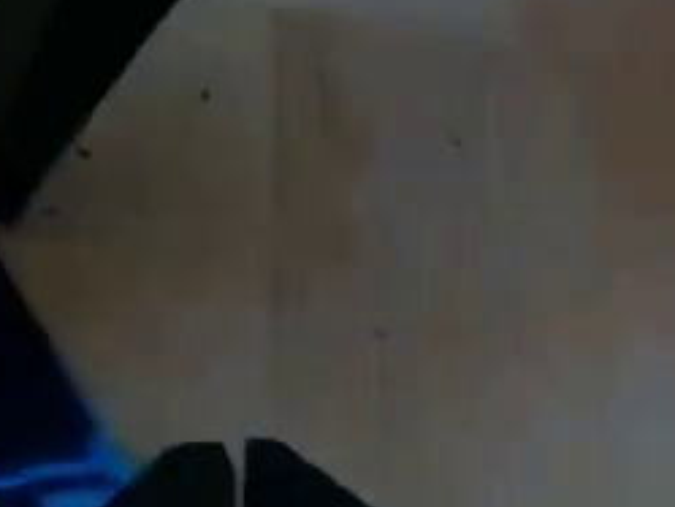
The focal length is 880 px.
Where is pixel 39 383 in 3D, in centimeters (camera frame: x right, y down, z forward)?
(-3.7, 1.6, 10.3)

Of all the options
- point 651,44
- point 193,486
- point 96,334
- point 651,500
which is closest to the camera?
point 193,486

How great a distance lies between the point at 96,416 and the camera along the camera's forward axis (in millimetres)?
106

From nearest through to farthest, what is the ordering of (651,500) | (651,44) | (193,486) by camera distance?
1. (193,486)
2. (651,500)
3. (651,44)

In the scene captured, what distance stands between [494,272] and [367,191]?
2.3cm

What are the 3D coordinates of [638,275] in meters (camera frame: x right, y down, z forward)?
(0.045, 0.004, 0.150)

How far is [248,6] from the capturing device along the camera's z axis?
5.49 inches

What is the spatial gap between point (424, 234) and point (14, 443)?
0.222ft

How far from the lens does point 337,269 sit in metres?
0.13

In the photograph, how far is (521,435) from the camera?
0.13 meters

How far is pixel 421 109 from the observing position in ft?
0.48

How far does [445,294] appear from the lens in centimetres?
13.5

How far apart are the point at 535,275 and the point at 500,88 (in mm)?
32

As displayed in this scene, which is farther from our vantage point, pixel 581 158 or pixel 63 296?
pixel 581 158

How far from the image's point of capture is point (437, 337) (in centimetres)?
13.1

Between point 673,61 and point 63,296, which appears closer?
point 63,296

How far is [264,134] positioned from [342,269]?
2.3 cm

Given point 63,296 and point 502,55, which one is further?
point 502,55

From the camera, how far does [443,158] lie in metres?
0.14

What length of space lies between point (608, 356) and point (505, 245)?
0.88 inches

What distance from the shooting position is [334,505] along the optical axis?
3.30 inches

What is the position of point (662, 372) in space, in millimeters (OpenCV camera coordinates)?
(48, 19, 145)

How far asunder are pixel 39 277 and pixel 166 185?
0.90 inches
